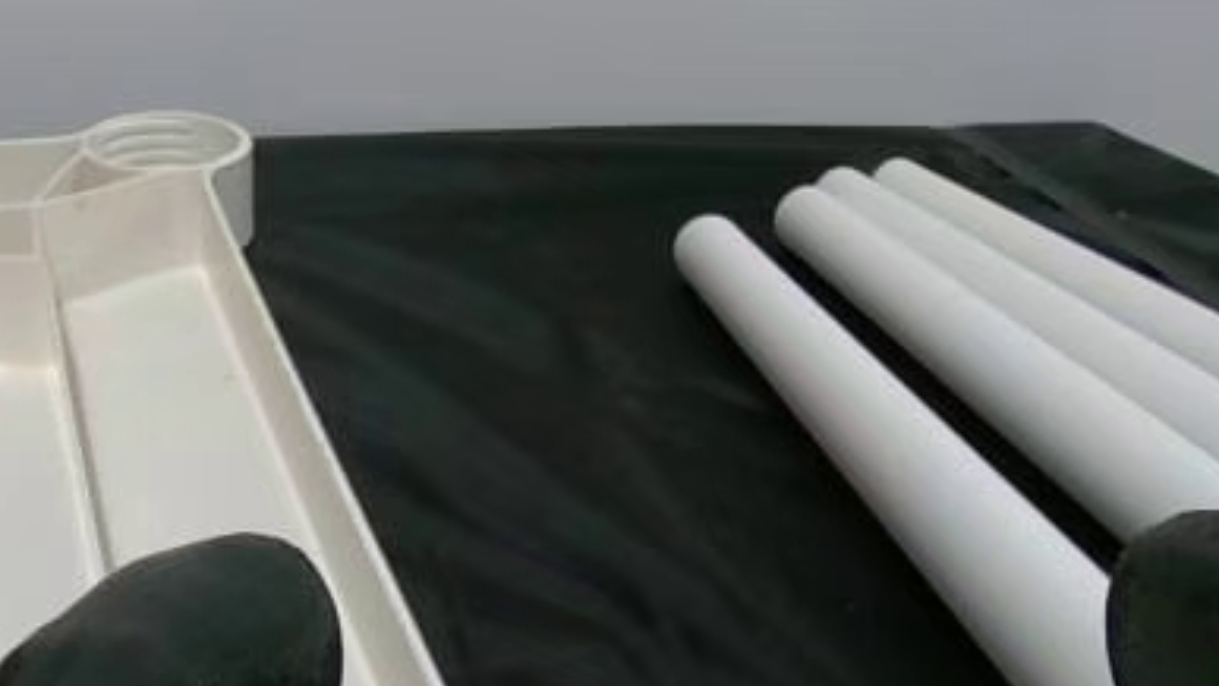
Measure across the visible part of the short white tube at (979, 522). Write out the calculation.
Real span ≈ 2.7 cm
Edges: (920, 571), (1016, 494)
Span in pixels = √((1016 − 920)² + (571 − 494)²) = 123 px
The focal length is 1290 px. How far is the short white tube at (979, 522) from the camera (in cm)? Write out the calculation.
Depth = focal length × real span / span in pixels = 1290 × 2.7 / 123 = 28.3 cm
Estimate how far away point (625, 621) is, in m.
0.28
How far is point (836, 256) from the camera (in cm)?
42.0
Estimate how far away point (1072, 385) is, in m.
0.33
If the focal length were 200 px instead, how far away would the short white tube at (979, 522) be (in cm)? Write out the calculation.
Depth = focal length × real span / span in pixels = 200 × 2.7 / 123 = 4.4 cm
